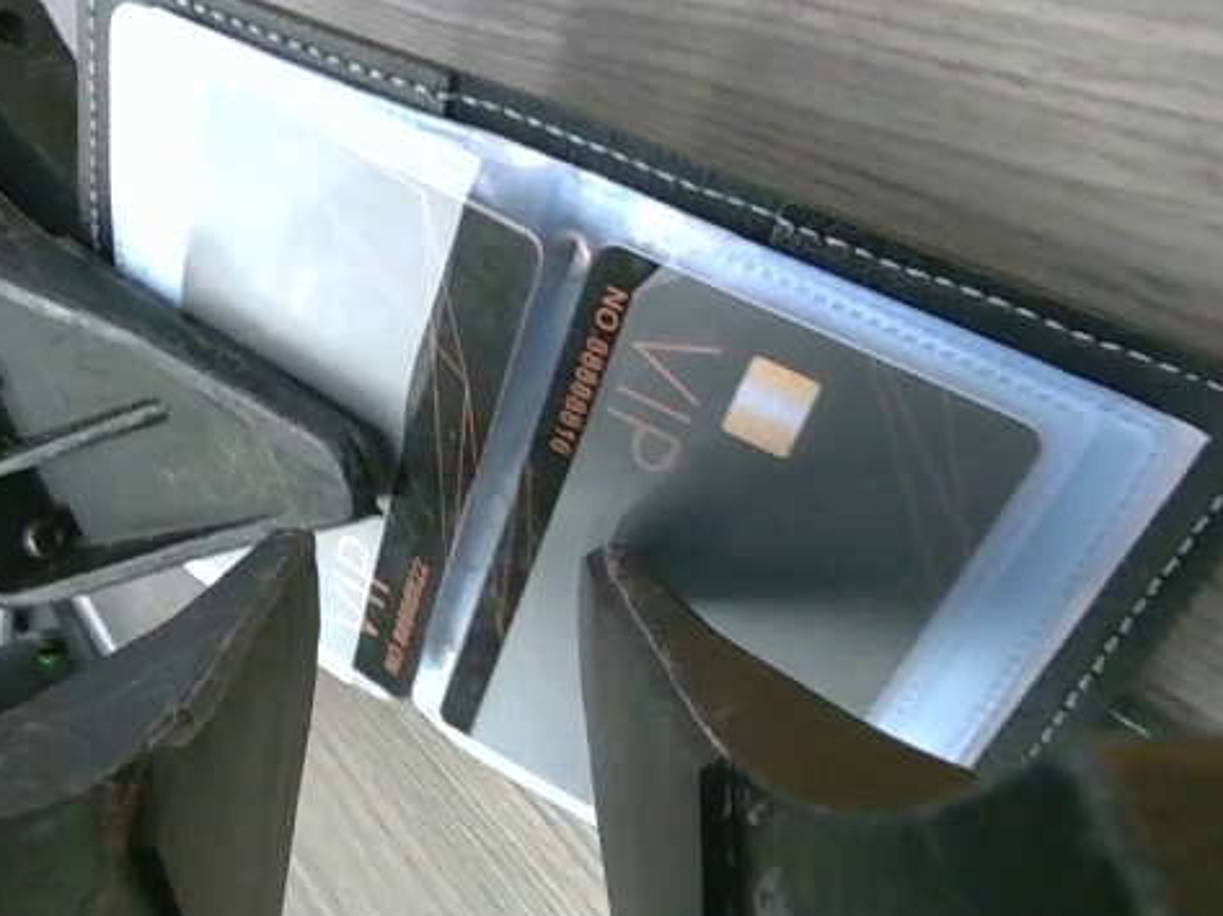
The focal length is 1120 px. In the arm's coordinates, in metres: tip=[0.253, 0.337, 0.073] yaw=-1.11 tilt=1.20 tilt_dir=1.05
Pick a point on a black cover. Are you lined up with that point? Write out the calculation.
Black cover: pixel (1206, 392)
Where the gripper would land if lowered straight down: (491, 559)
Gap right in the picture: about 0.076 m
Gap up in the picture: about 0.023 m
Picture right, in the arm's axes = (cos(yaw), sin(yaw)) = (cos(-1.11), sin(-1.11)) = (0.445, -0.896)
Picture up, in the arm's axes = (-sin(yaw), cos(yaw)) = (0.896, 0.445)
Move = gap right * picture right + gap up * picture up = 0.076 * (0.445, -0.896) + 0.023 * (0.896, 0.445) = (0.054, -0.058) m
New position = tip + move = (0.253, 0.337) + (0.054, -0.058) = (0.307, 0.279) m
Length of the move = sqrt(0.054^2 + (-0.058)^2) = 0.079 m
Lined up (within 0.02 m)? 0.079 >= 0.02, so no
